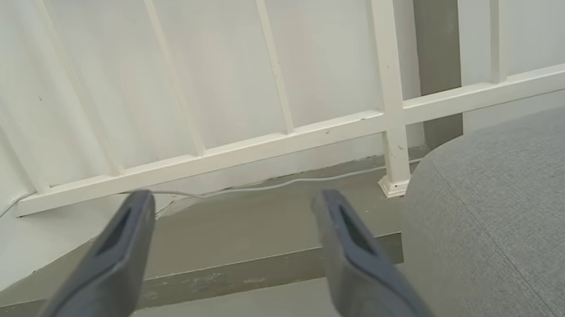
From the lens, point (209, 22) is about 96.5 cm away.
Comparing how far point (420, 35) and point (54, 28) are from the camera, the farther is point (420, 35).
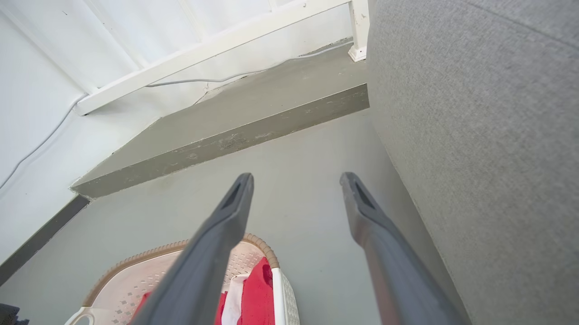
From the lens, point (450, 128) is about 15.2 cm away.
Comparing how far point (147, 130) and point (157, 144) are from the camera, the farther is point (147, 130).
